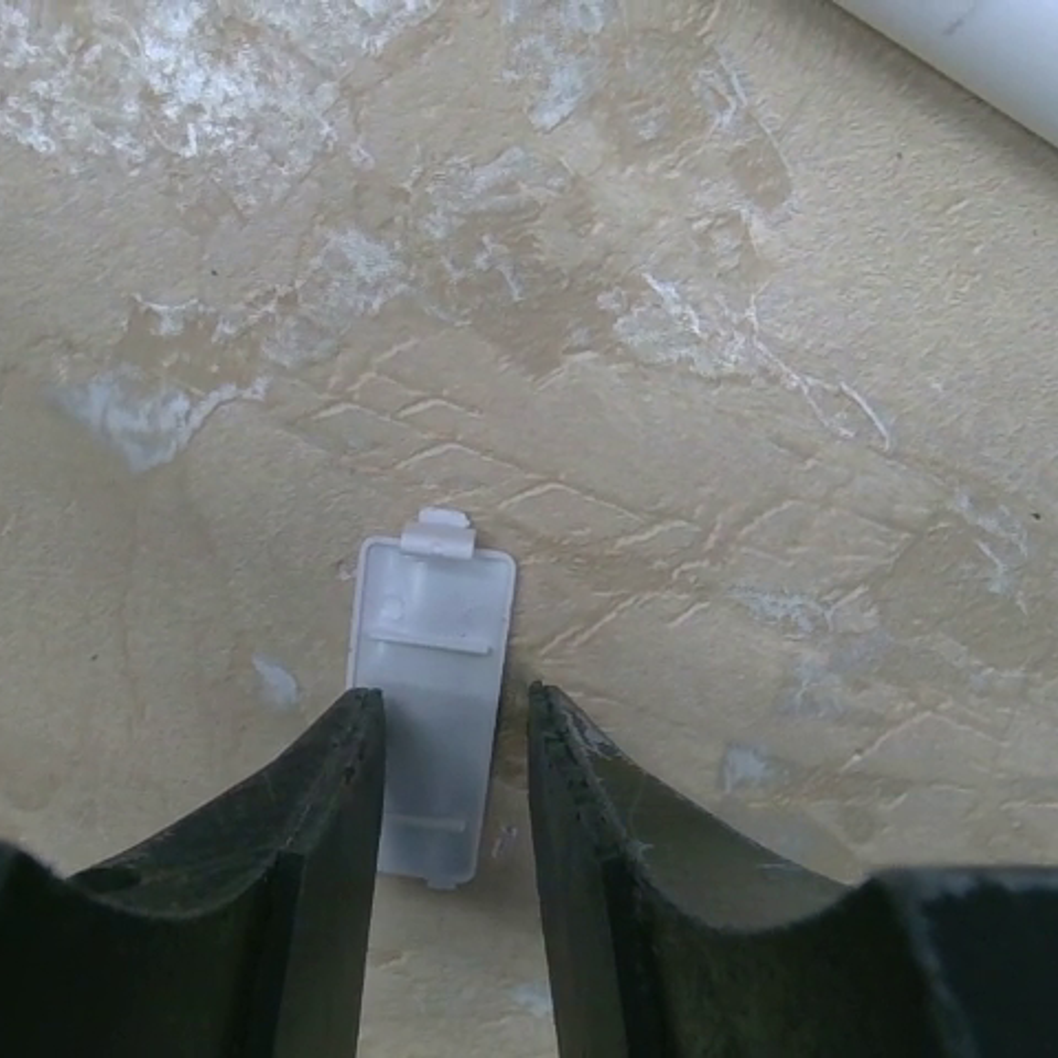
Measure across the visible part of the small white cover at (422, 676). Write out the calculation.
Physical size: about 6.1 cm
Opposite edges: (398, 874), (444, 510)
Size in pixels = sqrt((444 - 398)^2 + (874 - 510)^2) = 367 px
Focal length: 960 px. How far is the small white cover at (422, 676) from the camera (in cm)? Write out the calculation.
Depth = focal length * physical size / size in pixels = 960 * 6.1 / 367 = 16.0 cm
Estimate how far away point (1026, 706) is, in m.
0.149
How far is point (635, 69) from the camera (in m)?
0.132
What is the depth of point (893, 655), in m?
0.148
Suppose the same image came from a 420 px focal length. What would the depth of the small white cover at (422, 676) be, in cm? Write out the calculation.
Depth = focal length * physical size / size in pixels = 420 * 6.1 / 367 = 7.0 cm
